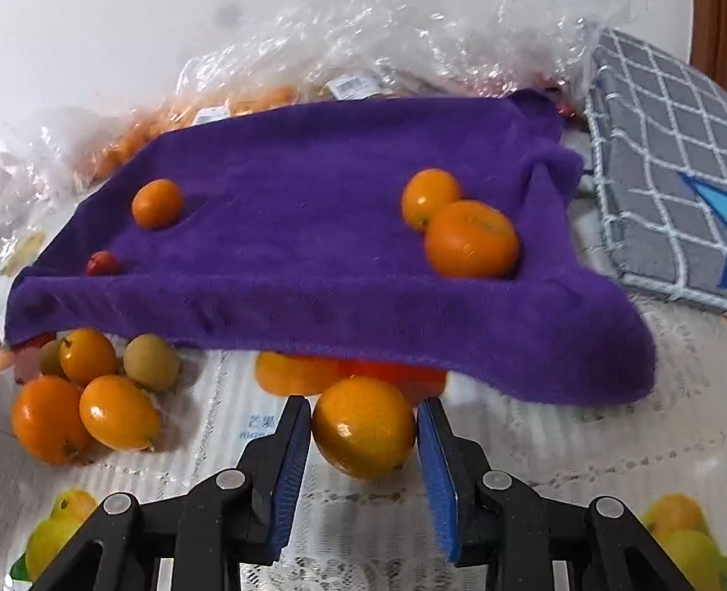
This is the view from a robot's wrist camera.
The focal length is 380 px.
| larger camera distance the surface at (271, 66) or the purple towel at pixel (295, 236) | surface at (271, 66) |
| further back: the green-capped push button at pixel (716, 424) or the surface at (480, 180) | No green-capped push button in view. |
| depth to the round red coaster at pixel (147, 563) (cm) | Not in frame. |
